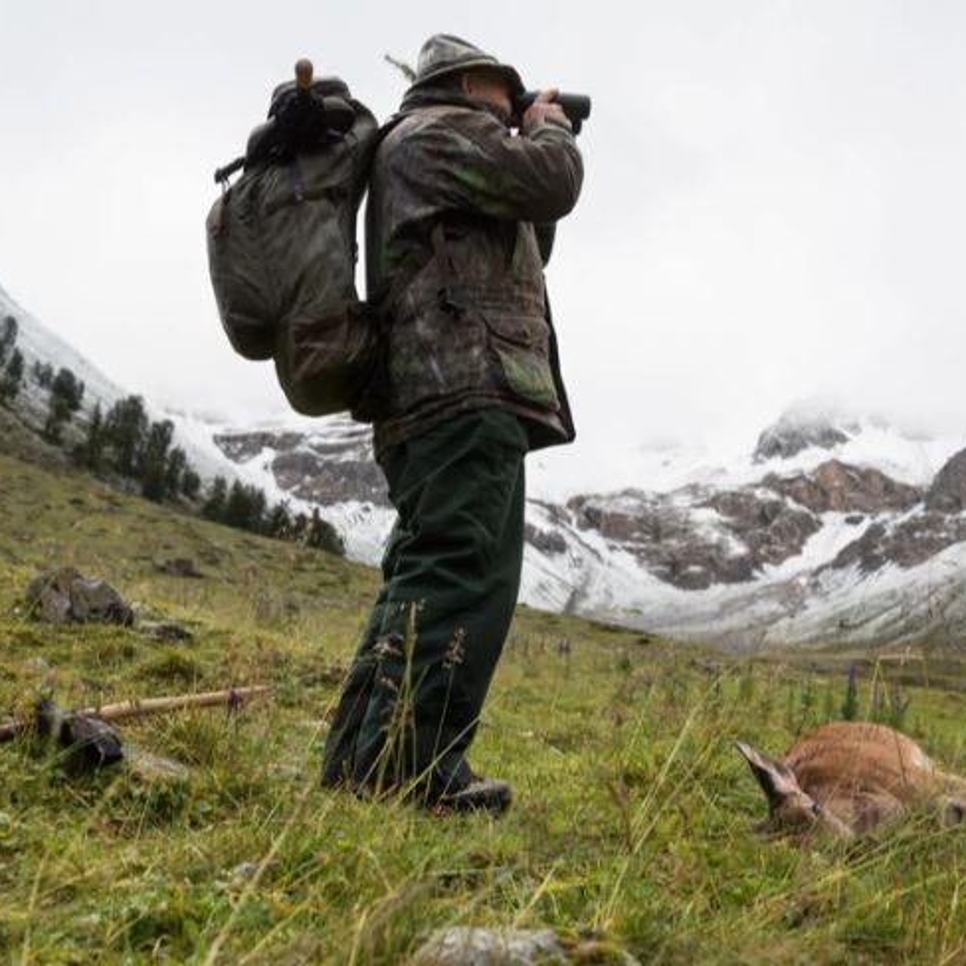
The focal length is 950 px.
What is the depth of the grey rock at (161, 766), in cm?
343.5
